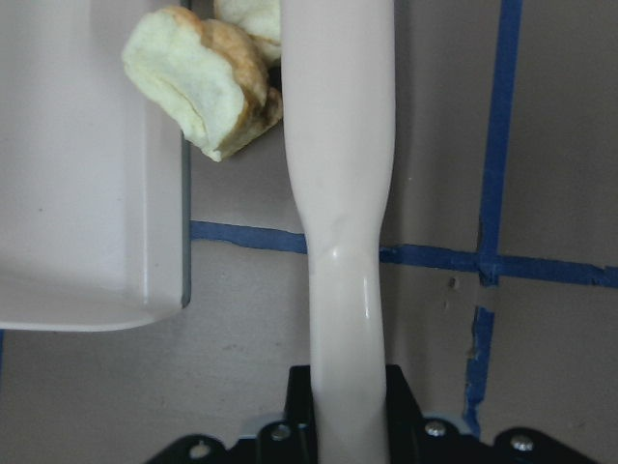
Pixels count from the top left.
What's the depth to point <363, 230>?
5.5 inches
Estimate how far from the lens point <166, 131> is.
8.7 inches
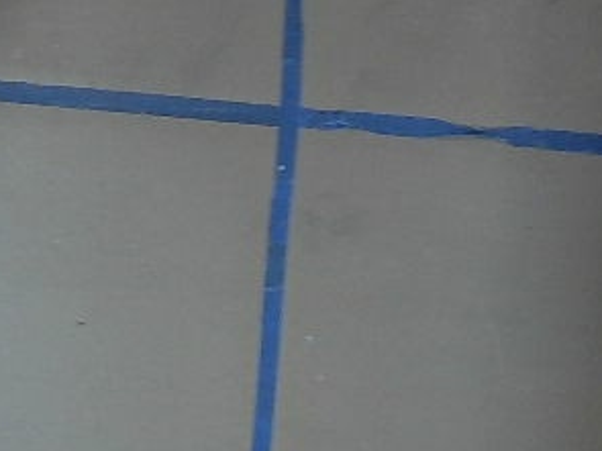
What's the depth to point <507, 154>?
18.4 inches
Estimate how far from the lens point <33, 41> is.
17.3 inches
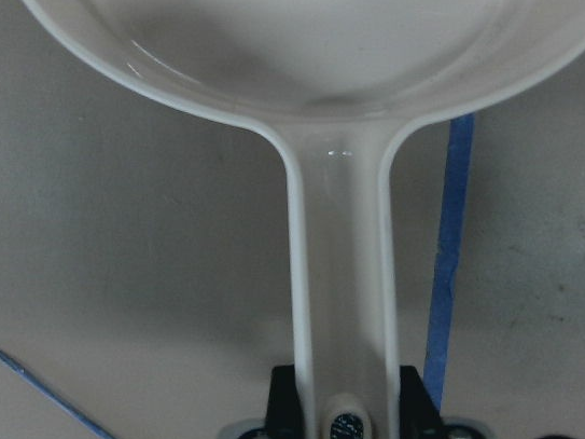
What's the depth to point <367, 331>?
5.6 inches
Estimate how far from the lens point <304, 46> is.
7.4 inches
